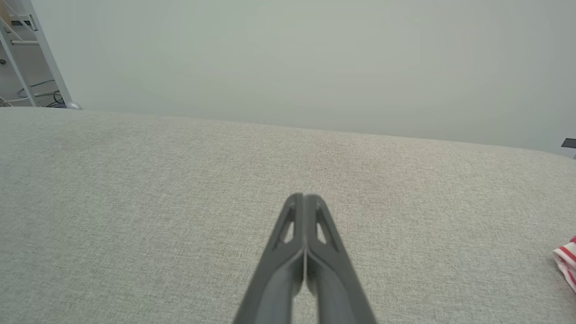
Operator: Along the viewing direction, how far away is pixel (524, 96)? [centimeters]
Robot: Somewhere near 55.5cm.
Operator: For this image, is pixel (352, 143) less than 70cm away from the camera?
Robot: yes
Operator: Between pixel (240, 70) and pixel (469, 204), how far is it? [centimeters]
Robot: Close to 50.0cm.
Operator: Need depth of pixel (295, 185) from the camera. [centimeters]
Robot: 32.6cm from the camera.
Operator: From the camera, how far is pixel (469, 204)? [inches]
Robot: Looks like 12.2in.
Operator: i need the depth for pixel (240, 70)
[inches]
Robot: I'd estimate 25.6in.
